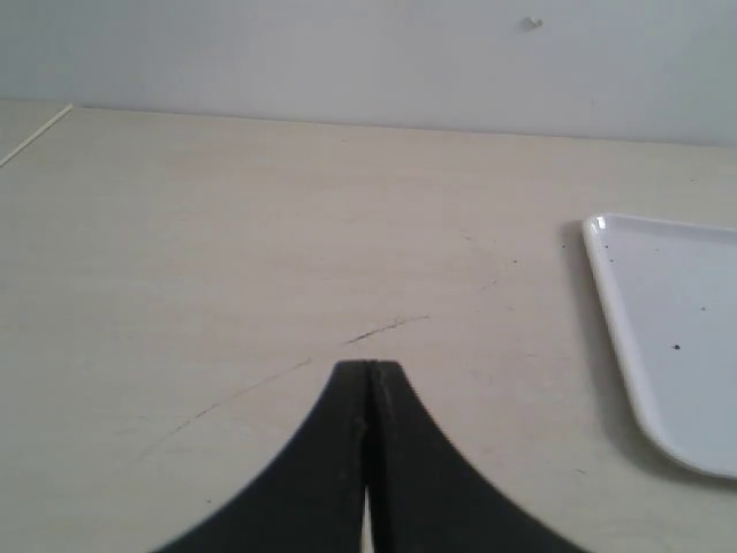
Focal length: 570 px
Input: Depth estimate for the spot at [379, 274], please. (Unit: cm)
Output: The distance from the camera to the spot at [379, 274] comes out to 43.6 cm.
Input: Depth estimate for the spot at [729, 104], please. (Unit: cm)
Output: The distance from the camera to the spot at [729, 104] comes out to 65.0 cm.
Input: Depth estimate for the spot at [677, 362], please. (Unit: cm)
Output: The distance from the camera to the spot at [677, 362] comes out to 37.5 cm.
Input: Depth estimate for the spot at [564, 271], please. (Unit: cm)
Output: The distance from the camera to the spot at [564, 271] comes out to 45.2 cm.
